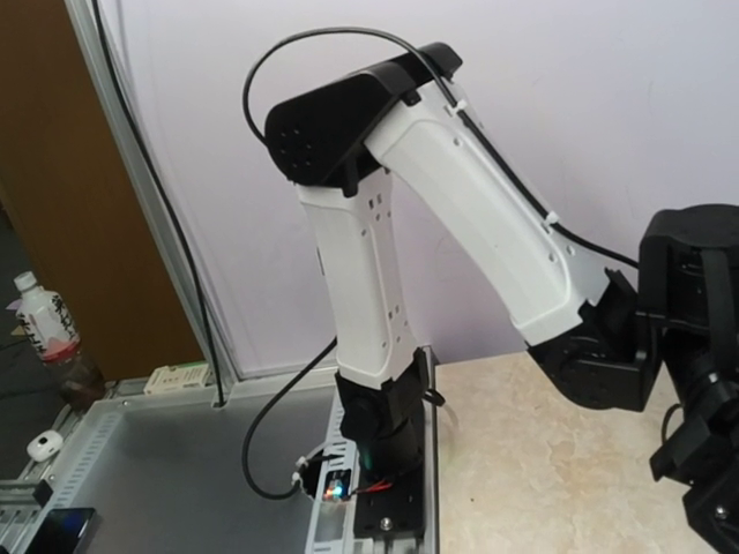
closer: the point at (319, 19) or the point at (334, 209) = The point at (334, 209).
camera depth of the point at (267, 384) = 0.821 m.
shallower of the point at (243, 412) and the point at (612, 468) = The point at (612, 468).
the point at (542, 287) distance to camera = 0.360 m.
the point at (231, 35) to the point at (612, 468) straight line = 0.616 m.
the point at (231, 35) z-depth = 0.630 m.
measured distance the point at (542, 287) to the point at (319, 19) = 0.419 m.
